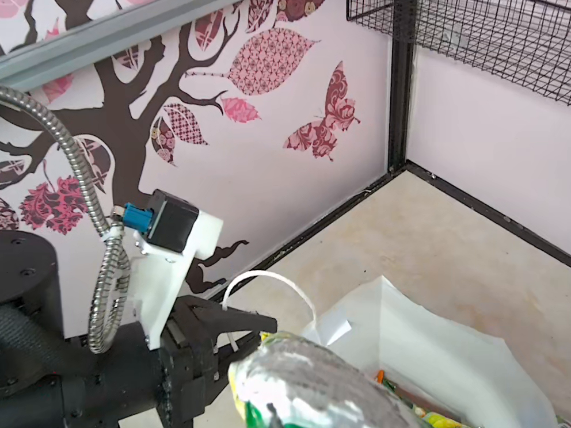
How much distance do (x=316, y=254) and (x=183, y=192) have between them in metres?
0.271

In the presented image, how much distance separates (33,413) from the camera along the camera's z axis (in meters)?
0.225

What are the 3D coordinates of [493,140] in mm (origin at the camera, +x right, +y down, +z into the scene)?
(379, -127, 698)

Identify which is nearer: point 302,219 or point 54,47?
point 54,47

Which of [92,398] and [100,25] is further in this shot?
[100,25]

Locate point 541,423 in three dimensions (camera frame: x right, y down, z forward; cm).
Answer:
(18.6, 14.3, 27.8)

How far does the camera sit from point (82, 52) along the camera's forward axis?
42.7 cm

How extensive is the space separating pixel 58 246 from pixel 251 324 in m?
0.381

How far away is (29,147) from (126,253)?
1.060ft

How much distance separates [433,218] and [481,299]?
0.587ft

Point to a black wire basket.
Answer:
(534,4)

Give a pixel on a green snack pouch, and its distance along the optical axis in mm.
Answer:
(354, 423), 81 mm

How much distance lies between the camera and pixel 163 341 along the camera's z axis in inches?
10.34

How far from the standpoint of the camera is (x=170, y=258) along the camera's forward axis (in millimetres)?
256

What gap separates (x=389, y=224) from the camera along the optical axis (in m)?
0.761

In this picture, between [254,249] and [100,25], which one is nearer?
[100,25]

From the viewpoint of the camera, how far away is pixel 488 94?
2.190ft

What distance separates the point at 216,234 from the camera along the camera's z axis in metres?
0.267

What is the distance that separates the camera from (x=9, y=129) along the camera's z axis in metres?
0.451
